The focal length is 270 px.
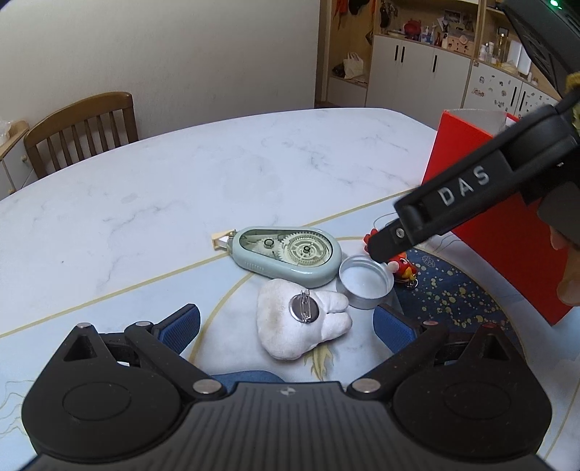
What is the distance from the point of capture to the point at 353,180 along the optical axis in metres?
0.30

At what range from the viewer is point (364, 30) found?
201.9cm

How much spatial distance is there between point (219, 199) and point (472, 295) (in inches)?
9.91

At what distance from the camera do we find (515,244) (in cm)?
17.9

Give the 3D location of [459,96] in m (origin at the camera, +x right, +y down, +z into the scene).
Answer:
(1.270, -1.064, 1.488)

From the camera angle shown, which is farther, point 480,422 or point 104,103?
point 104,103

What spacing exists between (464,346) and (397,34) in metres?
2.78

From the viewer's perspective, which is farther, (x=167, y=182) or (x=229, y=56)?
(x=229, y=56)

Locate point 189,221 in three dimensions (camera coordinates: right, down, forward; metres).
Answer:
(-0.090, -0.019, 0.240)

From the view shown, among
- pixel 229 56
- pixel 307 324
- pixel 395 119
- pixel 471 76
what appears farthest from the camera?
pixel 471 76

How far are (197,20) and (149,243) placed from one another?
1.00 meters

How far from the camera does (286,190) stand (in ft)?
0.91

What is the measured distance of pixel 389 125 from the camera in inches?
17.92

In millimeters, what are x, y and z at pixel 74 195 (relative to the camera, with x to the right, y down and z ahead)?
(-281, -61, 274)

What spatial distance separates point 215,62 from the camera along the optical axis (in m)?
0.88

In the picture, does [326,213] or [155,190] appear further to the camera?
[155,190]

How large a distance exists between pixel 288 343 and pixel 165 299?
3.88 inches

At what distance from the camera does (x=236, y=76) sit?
0.97 meters

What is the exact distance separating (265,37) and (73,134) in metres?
0.85

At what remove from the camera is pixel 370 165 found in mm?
328

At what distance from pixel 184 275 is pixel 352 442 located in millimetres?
179

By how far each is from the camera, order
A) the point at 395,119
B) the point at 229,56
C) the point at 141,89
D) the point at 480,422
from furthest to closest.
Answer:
the point at 229,56, the point at 141,89, the point at 395,119, the point at 480,422

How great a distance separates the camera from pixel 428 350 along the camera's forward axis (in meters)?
0.07
